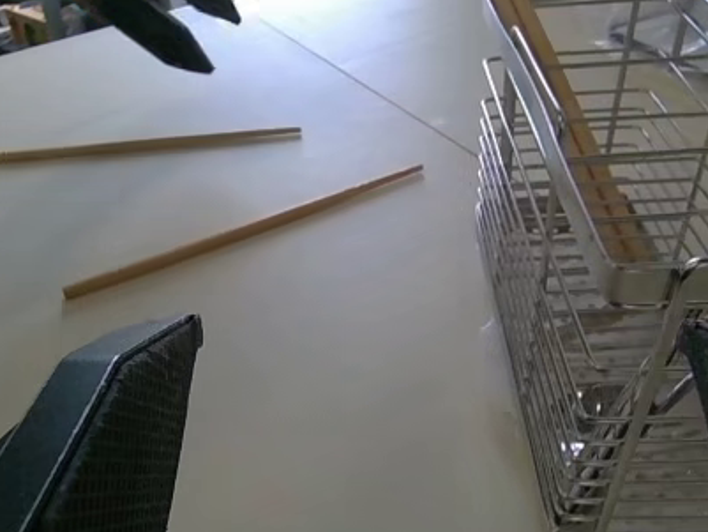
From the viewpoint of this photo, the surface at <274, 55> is 632 millimetres away.
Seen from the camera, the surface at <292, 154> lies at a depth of 494 millimetres.
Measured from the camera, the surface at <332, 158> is 488 millimetres away.
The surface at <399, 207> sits 435 millimetres from the camera.
